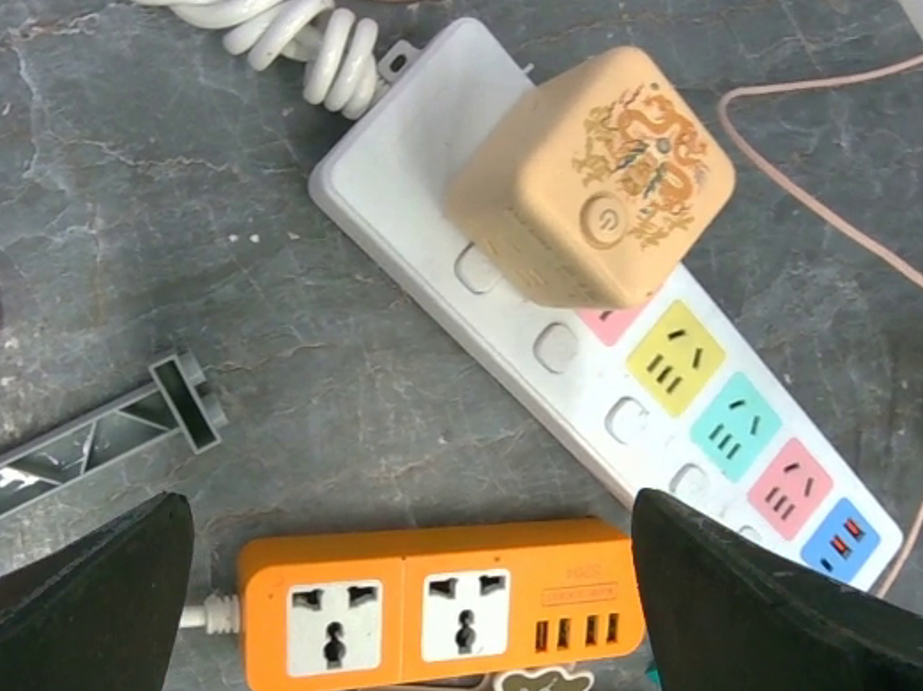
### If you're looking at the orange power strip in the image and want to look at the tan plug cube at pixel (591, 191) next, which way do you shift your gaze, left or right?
Right

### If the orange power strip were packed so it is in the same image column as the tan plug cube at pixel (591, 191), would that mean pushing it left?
No

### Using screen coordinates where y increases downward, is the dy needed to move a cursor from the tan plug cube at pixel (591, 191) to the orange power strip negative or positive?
Positive

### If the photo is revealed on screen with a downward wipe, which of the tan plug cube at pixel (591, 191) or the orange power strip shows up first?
The tan plug cube

